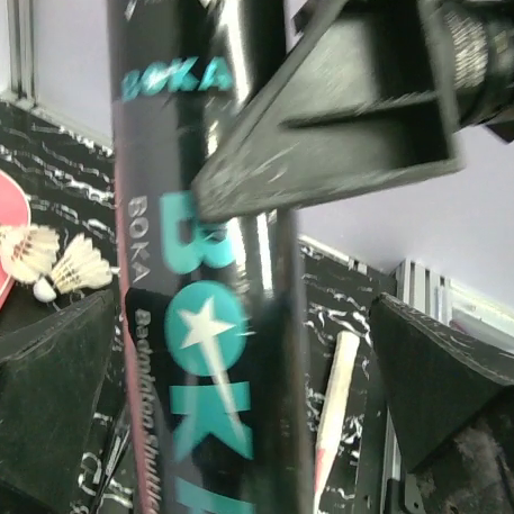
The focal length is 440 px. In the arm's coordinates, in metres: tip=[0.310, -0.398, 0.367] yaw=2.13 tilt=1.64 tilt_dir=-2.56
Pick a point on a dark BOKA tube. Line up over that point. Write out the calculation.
Dark BOKA tube: at (214, 303)
Spot straight below the gripper: (241, 305)
Offset right in the image ≈ -0.013 m
Offset up in the image ≈ -0.013 m
Image right, in the arm's axes = (cos(yaw), sin(yaw)) = (cos(2.13), sin(2.13)) = (-0.531, 0.848)
Image up, in the arm's axes = (-sin(yaw), cos(yaw)) = (-0.848, -0.531)
Move = offset right · image right + offset up · image up = -0.013 · (-0.531, 0.848) + (-0.013) · (-0.848, -0.531) = (0.018, -0.004) m
Goal = tip + move = (0.310, -0.398) + (0.018, -0.004) = (0.328, -0.402) m
Distance to move = √(0.018² + (-0.004)²) = 0.018 m
Lined up to begin with (within 0.02 m)? 0.018 < 0.02, so yes
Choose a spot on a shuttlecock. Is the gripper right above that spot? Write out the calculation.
Shuttlecock: at (28, 249)
Spot straight below the gripper: (241, 305)
Offset right in the image ≈ -0.159 m
Offset up in the image ≈ 0.245 m
Image right, in the arm's axes = (cos(yaw), sin(yaw)) = (cos(2.13), sin(2.13)) = (-0.531, 0.848)
Image up, in the arm's axes = (-sin(yaw), cos(yaw)) = (-0.848, -0.531)
Move = offset right · image right + offset up · image up = -0.159 · (-0.531, 0.848) + 0.245 · (-0.848, -0.531) = (-0.123, -0.265) m
Goal = tip + move = (0.310, -0.398) + (-0.123, -0.265) = (0.187, -0.663) m
Distance to move = √((-0.123)² + (-0.265)²) = 0.292 m
Lined up (within 0.02 m)? 0.292 ≥ 0.02, so no
